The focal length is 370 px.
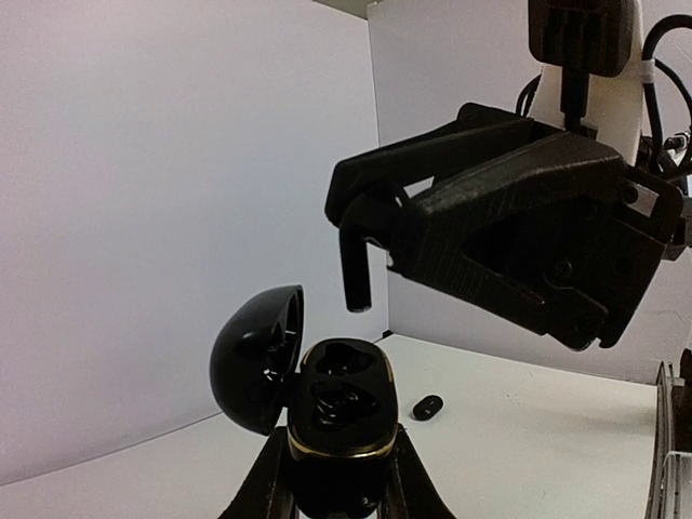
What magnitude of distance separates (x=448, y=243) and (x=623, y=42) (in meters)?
0.096

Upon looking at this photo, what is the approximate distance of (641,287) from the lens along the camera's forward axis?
96mm

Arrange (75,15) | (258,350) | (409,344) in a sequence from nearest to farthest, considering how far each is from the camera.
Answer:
(258,350)
(75,15)
(409,344)

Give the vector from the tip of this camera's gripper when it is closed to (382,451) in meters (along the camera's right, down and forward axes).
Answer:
(0.010, -0.011, -0.024)

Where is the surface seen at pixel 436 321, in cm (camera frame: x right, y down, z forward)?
(27.0, 18.4, 95.3)

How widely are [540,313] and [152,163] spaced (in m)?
0.616

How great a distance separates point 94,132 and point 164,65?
0.582 feet

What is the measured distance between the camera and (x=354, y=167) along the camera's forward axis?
0.269 feet

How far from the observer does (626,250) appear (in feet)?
0.325

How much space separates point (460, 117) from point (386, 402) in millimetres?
111

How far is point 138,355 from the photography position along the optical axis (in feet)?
1.833

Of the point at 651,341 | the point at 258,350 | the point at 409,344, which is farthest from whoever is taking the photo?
the point at 409,344

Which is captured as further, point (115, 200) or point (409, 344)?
point (409, 344)

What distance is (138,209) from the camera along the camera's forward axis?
55.1cm

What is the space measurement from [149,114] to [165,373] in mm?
458

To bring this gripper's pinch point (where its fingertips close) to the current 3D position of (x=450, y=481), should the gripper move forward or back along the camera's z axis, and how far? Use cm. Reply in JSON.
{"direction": "forward", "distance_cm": 33.4}

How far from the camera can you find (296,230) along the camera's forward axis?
2.626 feet

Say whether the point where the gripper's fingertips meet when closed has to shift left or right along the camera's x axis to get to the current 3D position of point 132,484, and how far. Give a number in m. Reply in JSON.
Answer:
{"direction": "left", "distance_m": 0.308}

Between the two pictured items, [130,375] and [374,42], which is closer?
[130,375]

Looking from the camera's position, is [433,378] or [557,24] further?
[433,378]

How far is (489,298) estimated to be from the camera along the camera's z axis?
3.60 inches

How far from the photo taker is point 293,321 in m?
0.096

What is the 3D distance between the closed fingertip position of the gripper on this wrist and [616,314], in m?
0.104

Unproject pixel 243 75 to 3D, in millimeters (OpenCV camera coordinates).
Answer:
(-185, -359, 670)

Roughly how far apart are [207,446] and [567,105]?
2.135 ft

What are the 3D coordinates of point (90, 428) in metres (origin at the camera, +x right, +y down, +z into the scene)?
(-0.421, 0.302, 0.486)

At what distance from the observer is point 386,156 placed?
84 mm
